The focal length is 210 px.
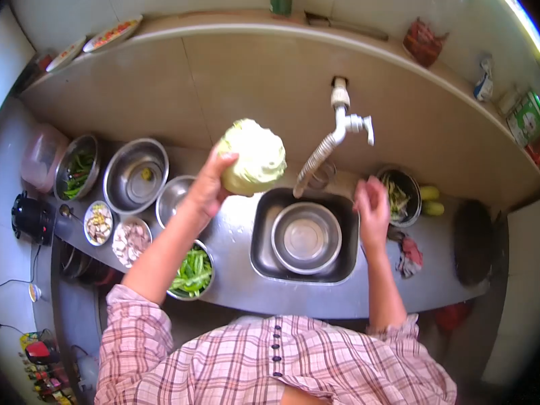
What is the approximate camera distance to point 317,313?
621 mm

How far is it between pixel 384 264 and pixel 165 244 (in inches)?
15.74

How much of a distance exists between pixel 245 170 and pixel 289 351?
0.280 metres

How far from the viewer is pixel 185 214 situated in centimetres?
31.2

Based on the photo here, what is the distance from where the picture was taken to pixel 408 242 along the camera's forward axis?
65.8 cm

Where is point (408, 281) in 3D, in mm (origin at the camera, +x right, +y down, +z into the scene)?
(534, 313, 628)

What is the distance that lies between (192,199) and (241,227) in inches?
14.14

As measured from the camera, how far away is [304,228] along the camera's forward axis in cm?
84.7

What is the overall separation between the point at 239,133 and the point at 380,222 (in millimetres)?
301

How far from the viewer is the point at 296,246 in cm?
83.6

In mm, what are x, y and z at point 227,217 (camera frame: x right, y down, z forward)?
(-141, 50, 678)

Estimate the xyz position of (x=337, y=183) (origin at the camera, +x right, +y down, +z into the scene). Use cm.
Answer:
(24.0, -6.7, 71.3)

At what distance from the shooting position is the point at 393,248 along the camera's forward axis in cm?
67.5

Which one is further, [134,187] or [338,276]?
[338,276]

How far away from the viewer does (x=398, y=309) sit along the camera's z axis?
32.4 centimetres

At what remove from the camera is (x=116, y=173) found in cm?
65.0

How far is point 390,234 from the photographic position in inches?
27.21

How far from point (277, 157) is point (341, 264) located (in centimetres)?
64.1

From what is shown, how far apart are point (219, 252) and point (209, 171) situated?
41.0 centimetres
